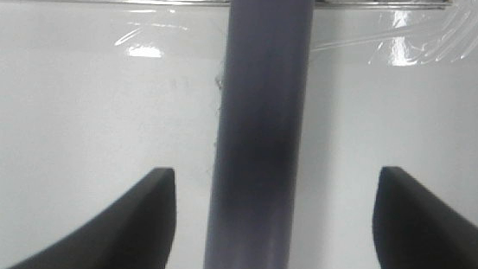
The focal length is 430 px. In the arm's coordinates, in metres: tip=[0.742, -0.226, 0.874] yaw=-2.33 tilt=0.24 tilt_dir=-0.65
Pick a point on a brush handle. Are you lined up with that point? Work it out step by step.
Brush handle: pixel (263, 67)
Going straight down, the gripper lands at: (276, 165)
Gap right in the picture ~ -0.005 m
Gap up in the picture ~ 0.033 m
Picture right, in the arm's axes = (cos(yaw), sin(yaw)) = (cos(-2.33), sin(-2.33)) = (-0.688, -0.725)
Picture up, in the arm's axes = (-sin(yaw), cos(yaw)) = (0.725, -0.688)
Move = gap right * picture right + gap up * picture up = -0.005 * (-0.688, -0.725) + 0.033 * (0.725, -0.688) = (0.027, -0.019) m
Goal = tip + move = (0.742, -0.226) + (0.027, -0.019) = (0.769, -0.245) m
Distance to move = sqrt(0.027**2 + (-0.019)**2) = 0.033 m
Lined up (within 0.02 m)? 0.033 >= 0.02, so no
